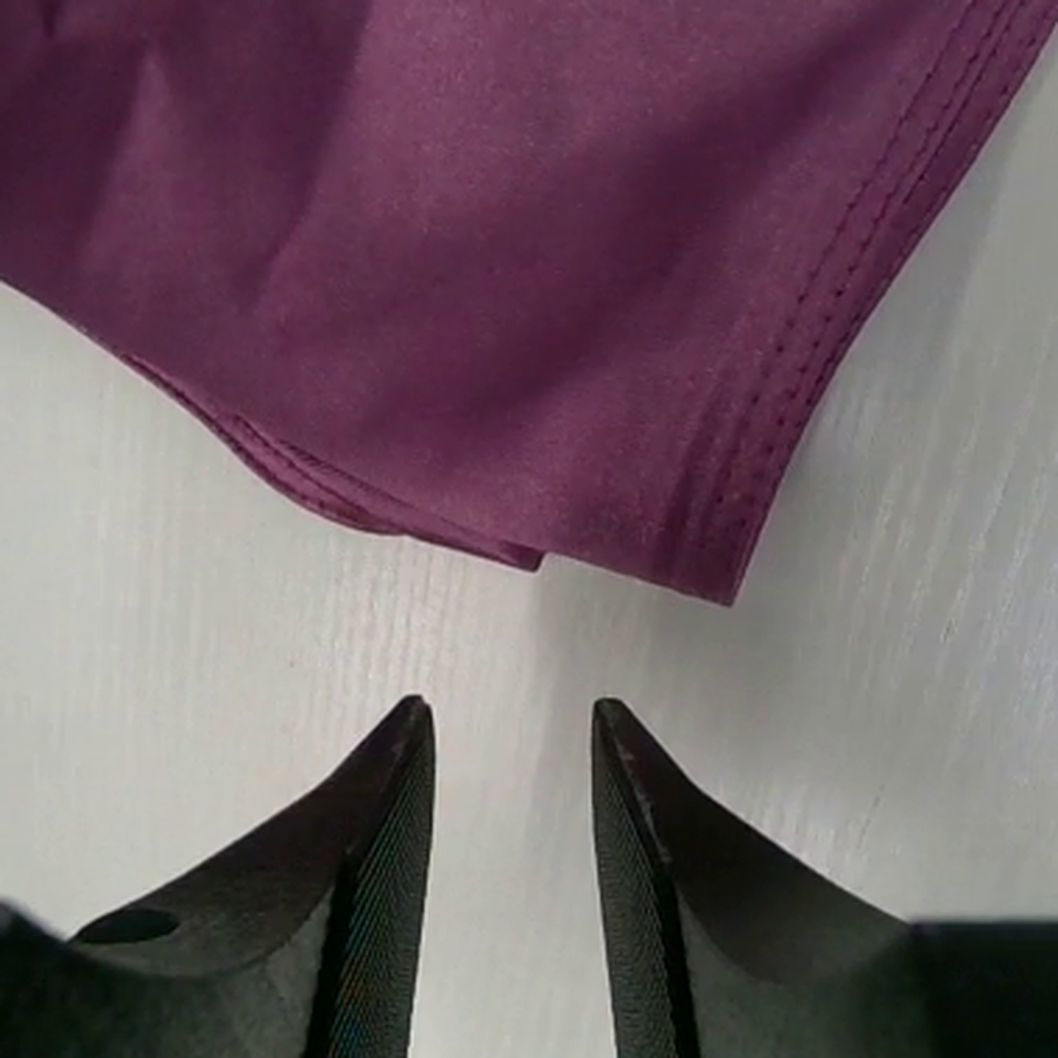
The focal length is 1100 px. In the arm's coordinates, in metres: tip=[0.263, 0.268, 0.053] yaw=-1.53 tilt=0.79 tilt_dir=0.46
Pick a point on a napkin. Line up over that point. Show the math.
Napkin: pixel (470, 241)
Where the gripper would land: (597, 668)
Error right in the picture ≈ -0.020 m
Error up in the picture ≈ 0.070 m
Picture right, in the arm's axes = (cos(yaw), sin(yaw)) = (cos(-1.53), sin(-1.53)) = (0.041, -0.999)
Picture up, in the arm's axes = (-sin(yaw), cos(yaw)) = (0.999, 0.041)
Move = error right × picture right + error up × picture up = -0.020 × (0.041, -0.999) + 0.070 × (0.999, 0.041) = (0.069, 0.023) m
Target = tip + move = (0.263, 0.268) + (0.069, 0.023) = (0.332, 0.291) m
Distance to move = √(0.069² + 0.023²) = 0.073 m
Lined up to begin with (within 0.02 m)? 0.073 ≥ 0.02, so no
